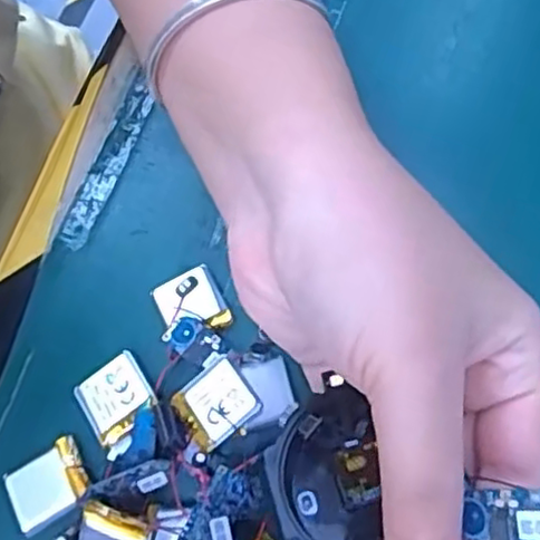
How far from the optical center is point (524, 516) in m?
0.170

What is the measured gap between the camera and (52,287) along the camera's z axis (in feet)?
0.885

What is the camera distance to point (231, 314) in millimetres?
257

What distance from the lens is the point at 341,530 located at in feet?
0.641

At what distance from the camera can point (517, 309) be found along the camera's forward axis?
0.192 meters

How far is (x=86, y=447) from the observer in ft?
0.834

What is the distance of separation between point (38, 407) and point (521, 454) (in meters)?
0.159

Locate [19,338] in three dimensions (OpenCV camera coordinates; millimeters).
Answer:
(-85, 21, 268)

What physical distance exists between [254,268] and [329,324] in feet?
0.118

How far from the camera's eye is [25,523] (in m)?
0.251

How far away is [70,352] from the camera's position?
0.861 ft

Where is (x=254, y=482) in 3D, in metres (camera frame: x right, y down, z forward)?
(-0.002, 0.063, 0.234)

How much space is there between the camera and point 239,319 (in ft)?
0.843

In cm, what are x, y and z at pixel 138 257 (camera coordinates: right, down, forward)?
(-4.5, -0.7, 26.3)
